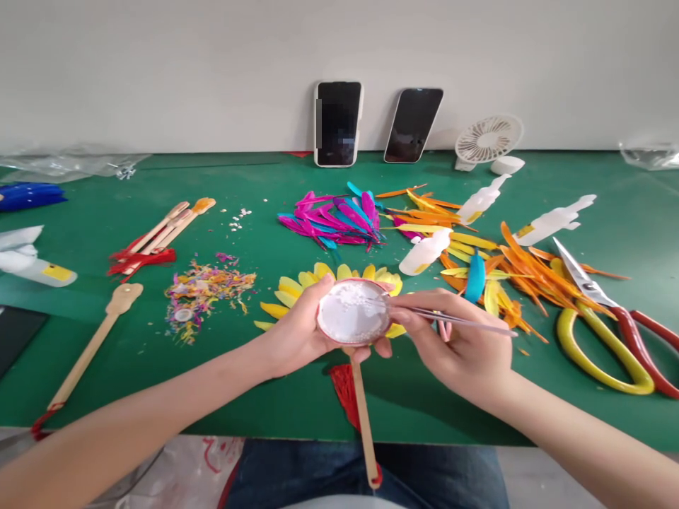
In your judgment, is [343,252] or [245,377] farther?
[343,252]

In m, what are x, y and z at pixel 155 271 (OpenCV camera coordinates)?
(-0.252, 0.032, 0.284)

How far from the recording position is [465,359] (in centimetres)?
15.1

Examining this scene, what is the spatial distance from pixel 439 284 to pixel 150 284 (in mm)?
371

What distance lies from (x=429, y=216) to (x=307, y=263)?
216 mm

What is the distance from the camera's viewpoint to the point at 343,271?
0.990 ft

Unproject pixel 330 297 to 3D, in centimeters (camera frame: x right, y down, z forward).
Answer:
(-0.8, 4.9, 19.3)

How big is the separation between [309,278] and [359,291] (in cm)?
10.3

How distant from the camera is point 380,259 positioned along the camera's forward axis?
32.1cm

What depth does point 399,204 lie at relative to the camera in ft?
1.321

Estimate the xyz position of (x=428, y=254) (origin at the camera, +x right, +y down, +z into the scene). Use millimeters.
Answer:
(94, 1, 256)

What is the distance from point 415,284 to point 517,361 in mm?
130

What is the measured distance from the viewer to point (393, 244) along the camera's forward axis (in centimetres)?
34.1

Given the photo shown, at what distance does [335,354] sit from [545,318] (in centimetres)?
23.9

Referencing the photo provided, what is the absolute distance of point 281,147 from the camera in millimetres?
505

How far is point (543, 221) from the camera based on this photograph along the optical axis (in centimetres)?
32.4

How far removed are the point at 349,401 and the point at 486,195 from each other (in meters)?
0.351

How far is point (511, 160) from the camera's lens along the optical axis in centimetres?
48.3

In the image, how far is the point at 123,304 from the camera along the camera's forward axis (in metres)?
0.247
